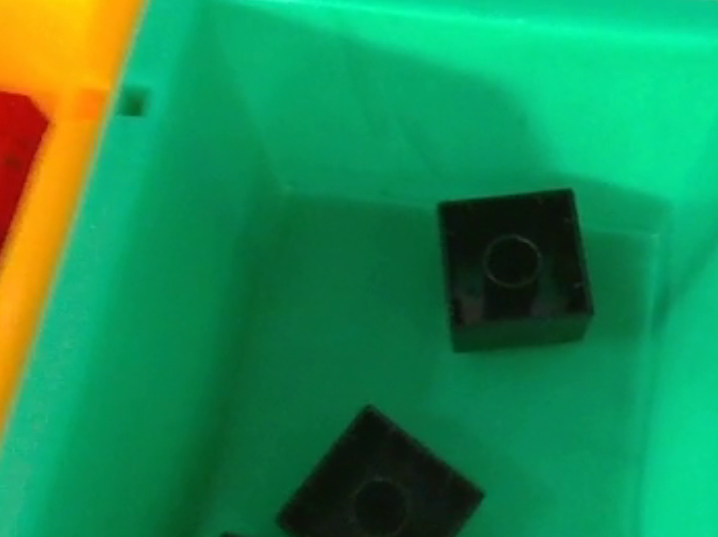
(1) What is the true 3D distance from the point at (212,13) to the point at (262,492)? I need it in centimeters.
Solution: 10.8cm
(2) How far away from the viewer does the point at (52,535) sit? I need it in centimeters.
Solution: 12.7cm
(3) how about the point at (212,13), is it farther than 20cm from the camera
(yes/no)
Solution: no
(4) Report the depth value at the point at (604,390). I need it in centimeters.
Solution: 19.3cm
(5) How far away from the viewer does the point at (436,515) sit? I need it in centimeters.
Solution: 16.9cm
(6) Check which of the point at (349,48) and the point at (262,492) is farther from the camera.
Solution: the point at (262,492)
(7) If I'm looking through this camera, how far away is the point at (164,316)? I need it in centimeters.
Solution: 15.8cm
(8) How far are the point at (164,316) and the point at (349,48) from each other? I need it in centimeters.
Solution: 6.2cm
